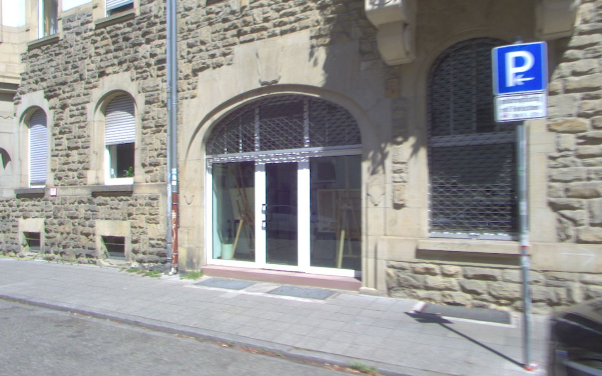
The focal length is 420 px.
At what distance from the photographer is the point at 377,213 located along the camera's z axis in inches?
257

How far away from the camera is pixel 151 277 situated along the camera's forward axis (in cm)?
821

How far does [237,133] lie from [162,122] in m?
1.85

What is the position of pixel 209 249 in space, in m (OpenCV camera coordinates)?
(-1.89, 1.21, 8.57)

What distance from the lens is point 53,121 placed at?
34.9 feet

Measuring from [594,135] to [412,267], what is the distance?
2806mm

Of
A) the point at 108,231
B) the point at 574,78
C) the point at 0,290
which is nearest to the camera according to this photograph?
the point at 574,78

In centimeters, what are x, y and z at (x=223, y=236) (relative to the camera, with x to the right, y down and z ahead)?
(-175, 105, 942)

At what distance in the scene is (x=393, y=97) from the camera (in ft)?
21.1

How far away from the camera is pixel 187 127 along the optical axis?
847 cm

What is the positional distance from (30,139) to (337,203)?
29.6 feet

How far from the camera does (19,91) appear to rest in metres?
11.4

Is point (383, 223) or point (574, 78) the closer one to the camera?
point (574, 78)

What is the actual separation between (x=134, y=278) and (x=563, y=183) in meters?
7.38

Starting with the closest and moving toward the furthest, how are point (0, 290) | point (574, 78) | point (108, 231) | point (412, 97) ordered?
point (574, 78), point (412, 97), point (0, 290), point (108, 231)

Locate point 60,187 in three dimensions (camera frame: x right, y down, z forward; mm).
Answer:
(-5954, -11, 10365)

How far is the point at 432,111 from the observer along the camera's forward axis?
6477 millimetres

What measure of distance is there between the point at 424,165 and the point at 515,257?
171cm

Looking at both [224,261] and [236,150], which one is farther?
[236,150]

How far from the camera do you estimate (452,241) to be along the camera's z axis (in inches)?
237

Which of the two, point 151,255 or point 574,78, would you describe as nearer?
point 574,78

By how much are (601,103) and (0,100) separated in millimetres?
13381

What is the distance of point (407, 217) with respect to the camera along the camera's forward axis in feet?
20.6
